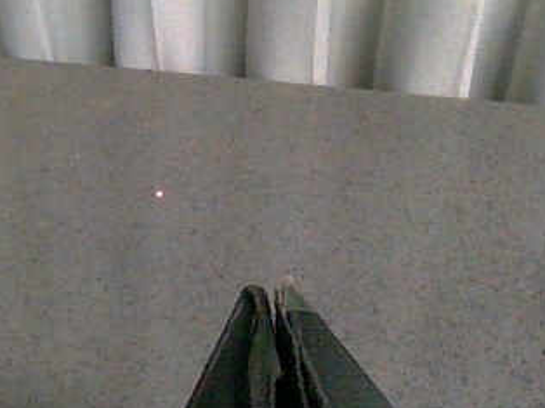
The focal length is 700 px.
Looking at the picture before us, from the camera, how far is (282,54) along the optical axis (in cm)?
65.7

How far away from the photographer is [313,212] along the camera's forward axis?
528 mm

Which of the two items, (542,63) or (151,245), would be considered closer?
(151,245)

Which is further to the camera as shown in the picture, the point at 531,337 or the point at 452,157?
the point at 452,157

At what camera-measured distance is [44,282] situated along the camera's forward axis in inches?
17.39

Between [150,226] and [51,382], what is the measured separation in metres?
0.15

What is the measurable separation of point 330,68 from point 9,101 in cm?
31.4

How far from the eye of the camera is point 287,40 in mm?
646

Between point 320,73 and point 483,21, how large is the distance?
15.7cm

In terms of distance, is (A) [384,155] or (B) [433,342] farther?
(A) [384,155]

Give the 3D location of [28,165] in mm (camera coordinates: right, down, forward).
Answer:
(-199, -31, 549)

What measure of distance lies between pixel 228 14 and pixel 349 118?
0.15 m

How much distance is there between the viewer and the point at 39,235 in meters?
0.48

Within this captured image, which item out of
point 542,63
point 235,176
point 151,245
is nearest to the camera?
point 151,245

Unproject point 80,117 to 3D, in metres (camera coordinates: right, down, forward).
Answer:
(-0.177, -0.080, 0.622)

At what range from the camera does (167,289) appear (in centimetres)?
44.7

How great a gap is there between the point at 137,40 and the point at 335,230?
27.5 cm

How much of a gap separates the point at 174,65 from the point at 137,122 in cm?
7.8

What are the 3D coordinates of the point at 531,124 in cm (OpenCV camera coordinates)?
(24.3, -7.6, 67.4)

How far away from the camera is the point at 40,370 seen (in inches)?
15.13

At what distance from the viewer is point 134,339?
408 mm

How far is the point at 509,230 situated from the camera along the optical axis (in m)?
0.53

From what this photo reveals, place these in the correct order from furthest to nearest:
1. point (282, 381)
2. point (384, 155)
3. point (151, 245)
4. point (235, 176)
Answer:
point (384, 155), point (235, 176), point (151, 245), point (282, 381)
